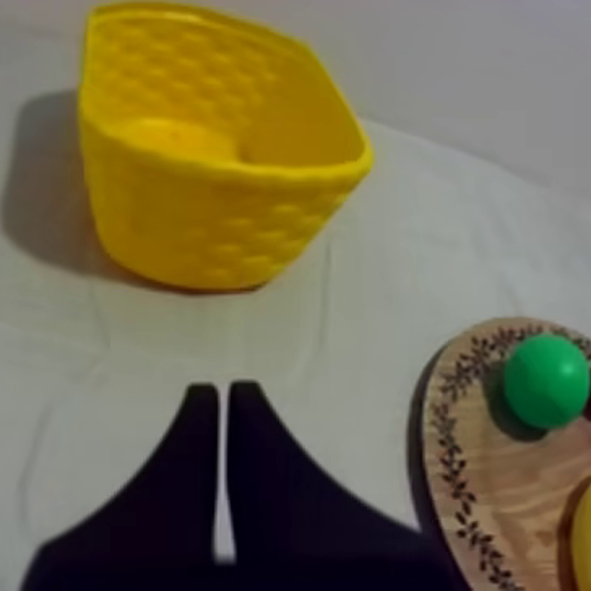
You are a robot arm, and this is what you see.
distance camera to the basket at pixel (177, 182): 0.352 metres.
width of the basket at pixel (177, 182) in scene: 0.177 metres.
